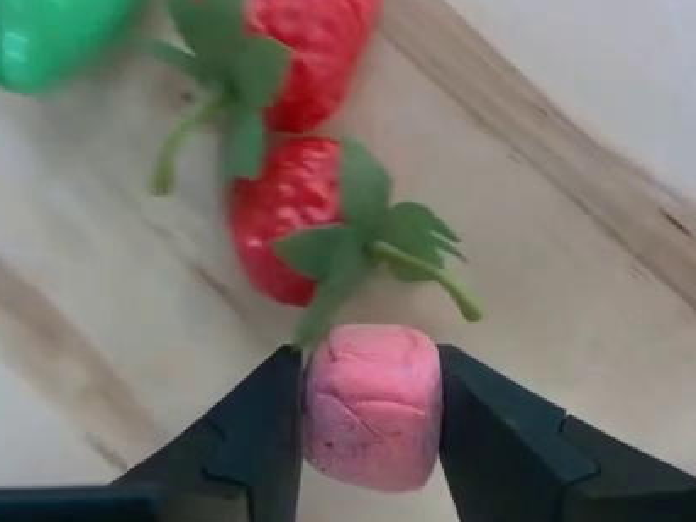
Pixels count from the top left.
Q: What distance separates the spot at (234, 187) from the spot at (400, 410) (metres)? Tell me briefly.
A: Best guess: 0.05 m.
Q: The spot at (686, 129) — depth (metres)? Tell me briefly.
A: Close to 0.11 m.
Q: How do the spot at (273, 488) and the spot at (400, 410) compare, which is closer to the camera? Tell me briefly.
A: Going with the spot at (273, 488).
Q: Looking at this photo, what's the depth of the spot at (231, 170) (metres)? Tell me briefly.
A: Approximately 0.10 m.
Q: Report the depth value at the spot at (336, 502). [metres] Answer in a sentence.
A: The depth is 0.13 m.
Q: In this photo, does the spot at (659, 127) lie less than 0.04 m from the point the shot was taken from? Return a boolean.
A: false
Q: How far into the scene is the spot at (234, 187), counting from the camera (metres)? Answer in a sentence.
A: I'd say 0.10 m.
